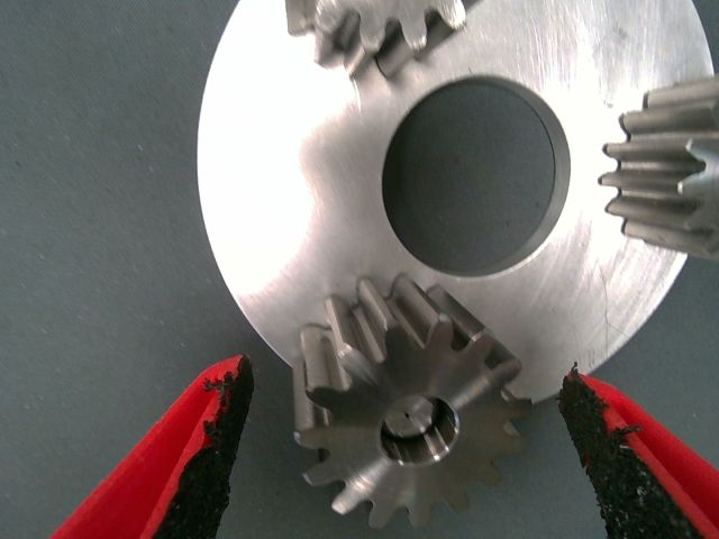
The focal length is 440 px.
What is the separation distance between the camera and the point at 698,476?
66 millimetres

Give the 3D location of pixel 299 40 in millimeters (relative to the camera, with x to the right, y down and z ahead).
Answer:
(-15, -51, 96)

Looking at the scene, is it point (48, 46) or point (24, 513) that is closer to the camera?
point (48, 46)

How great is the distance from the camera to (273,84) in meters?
0.097

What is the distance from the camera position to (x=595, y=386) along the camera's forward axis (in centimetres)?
9.0

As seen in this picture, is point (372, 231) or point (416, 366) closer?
point (416, 366)

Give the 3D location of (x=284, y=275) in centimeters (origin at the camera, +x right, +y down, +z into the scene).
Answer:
(-2.0, 0.0, 10.9)

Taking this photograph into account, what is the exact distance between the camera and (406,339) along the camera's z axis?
0.083 metres

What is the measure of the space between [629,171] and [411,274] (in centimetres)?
6.0

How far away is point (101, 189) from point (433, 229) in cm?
8.3

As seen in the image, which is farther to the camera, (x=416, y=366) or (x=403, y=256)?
(x=403, y=256)

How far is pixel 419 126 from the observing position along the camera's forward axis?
11.1 centimetres

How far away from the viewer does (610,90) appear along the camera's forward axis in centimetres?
11.0

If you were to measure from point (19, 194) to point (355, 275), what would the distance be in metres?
0.081

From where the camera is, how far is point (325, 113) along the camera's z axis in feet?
0.329

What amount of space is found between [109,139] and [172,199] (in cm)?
1.9

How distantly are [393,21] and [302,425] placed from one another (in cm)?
7.5

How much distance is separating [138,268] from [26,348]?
3.6 cm

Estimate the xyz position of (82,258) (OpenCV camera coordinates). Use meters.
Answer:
(-0.070, -0.004, 0.107)

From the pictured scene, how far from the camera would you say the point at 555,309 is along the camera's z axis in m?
0.123

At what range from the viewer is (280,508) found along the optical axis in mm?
135
